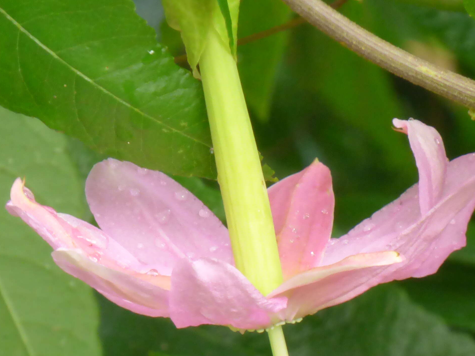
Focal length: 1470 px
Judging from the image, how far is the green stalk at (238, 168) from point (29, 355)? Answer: ~9.0 centimeters
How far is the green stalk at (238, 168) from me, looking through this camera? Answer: ~23.1 centimeters
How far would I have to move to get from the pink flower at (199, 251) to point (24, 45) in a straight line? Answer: ~4.4 centimeters
